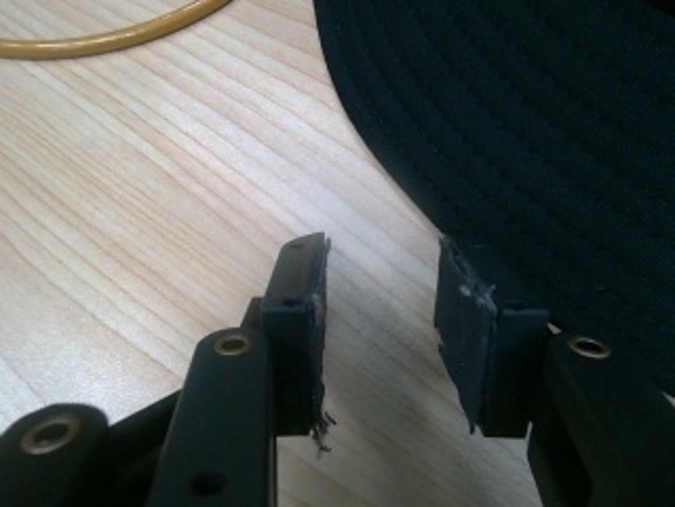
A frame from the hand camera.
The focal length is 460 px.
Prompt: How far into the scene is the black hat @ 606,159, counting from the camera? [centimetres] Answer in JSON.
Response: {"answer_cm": 10.8}

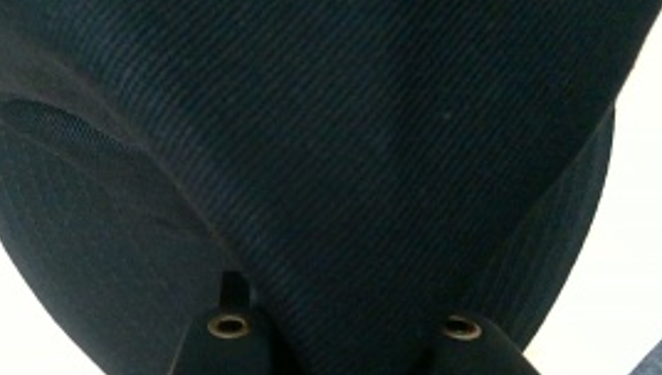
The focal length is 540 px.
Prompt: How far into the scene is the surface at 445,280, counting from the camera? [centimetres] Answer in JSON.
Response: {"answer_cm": 8.1}

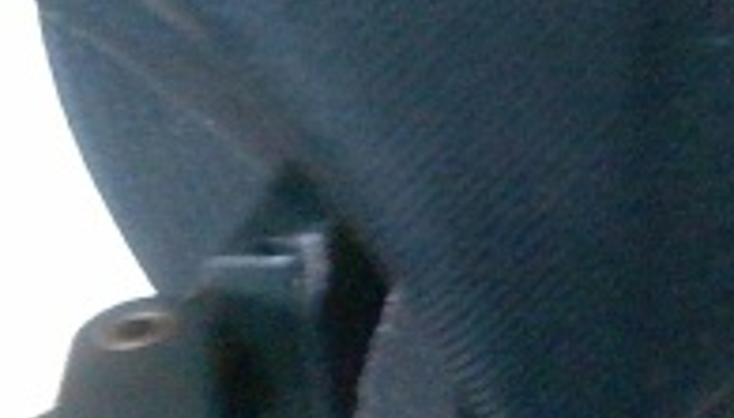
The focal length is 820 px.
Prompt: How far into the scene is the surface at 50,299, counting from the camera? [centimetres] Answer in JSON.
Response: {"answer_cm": 21.7}

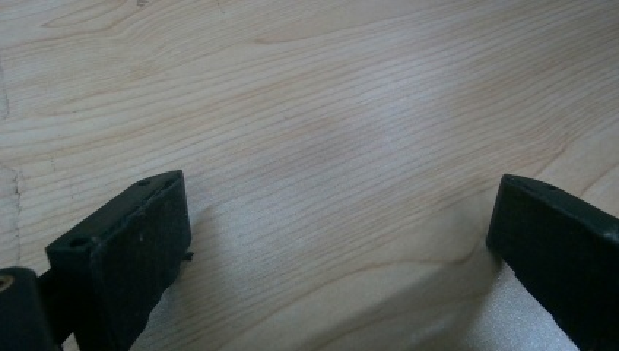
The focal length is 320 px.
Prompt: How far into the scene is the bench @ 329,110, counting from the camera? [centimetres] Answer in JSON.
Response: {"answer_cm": 12.0}

